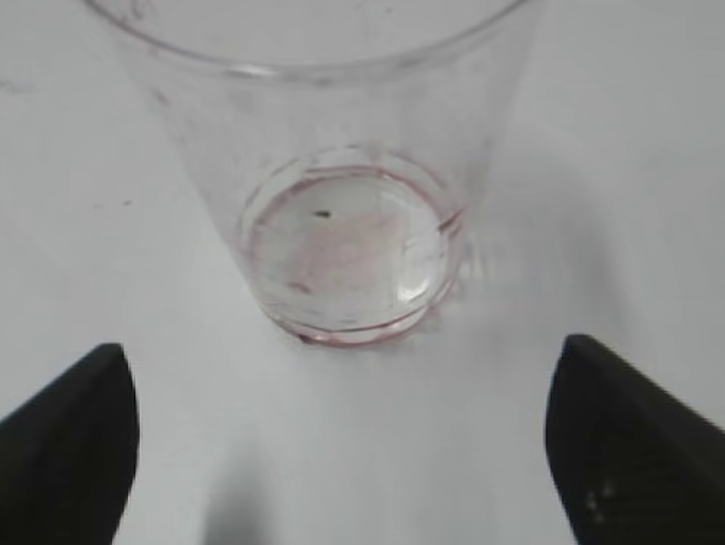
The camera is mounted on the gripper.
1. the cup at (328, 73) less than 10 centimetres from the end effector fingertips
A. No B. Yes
B.
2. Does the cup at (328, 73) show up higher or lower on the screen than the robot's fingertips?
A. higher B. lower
A.
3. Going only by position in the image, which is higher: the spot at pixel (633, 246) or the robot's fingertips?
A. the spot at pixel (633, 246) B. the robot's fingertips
A.
